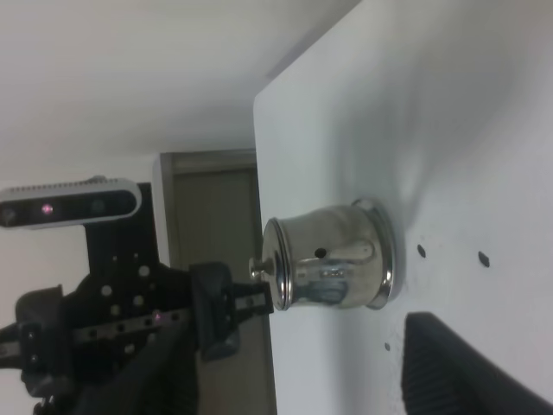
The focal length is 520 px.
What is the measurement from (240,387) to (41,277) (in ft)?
1.55

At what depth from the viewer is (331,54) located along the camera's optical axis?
0.57 meters

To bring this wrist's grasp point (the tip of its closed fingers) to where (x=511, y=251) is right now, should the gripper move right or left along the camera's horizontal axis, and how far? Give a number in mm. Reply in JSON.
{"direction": "right", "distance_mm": 132}

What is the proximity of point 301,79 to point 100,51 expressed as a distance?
9.61 inches

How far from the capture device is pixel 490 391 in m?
0.10

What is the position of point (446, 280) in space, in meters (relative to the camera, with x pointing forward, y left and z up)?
(0.369, -0.121, -0.049)

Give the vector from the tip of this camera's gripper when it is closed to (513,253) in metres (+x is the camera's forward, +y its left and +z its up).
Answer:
(0.181, -0.132, 0.006)

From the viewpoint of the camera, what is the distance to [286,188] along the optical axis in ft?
2.49

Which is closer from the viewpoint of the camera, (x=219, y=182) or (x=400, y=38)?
(x=400, y=38)

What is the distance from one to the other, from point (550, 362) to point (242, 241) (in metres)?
1.06

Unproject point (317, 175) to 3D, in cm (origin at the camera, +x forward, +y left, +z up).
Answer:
(62.5, -5.2, 4.2)

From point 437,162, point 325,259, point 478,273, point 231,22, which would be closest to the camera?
point 478,273

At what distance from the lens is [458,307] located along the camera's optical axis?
0.36 meters

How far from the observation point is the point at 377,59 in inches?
18.13

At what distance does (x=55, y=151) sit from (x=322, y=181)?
0.68 meters

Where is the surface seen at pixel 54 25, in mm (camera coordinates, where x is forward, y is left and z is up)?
(530, 221, 187)

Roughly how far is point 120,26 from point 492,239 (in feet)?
1.39

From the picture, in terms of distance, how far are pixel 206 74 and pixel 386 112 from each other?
32.7cm

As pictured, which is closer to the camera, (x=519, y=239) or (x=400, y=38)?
(x=519, y=239)

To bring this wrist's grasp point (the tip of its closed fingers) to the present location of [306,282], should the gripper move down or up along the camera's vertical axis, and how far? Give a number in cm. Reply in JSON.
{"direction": "down", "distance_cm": 2.5}

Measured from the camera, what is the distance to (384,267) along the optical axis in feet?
1.35

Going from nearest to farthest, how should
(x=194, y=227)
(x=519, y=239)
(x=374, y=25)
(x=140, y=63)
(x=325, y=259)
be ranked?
(x=519, y=239), (x=325, y=259), (x=374, y=25), (x=140, y=63), (x=194, y=227)

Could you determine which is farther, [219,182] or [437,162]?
[219,182]

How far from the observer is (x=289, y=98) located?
725mm

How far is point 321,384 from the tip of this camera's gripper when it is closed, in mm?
541

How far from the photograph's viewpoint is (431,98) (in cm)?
37.8

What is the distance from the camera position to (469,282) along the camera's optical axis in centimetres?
34.2
